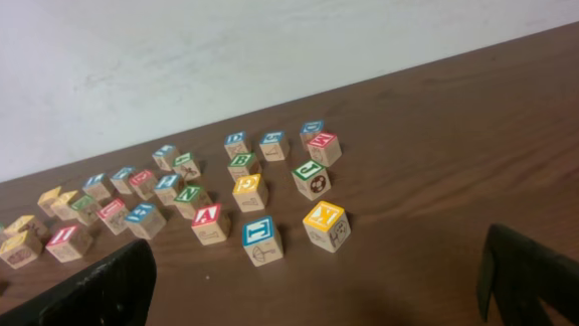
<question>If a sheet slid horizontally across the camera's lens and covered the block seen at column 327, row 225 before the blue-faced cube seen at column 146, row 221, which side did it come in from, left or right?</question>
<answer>Right.</answer>
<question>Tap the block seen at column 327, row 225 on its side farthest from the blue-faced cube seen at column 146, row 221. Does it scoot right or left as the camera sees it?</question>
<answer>Left.</answer>
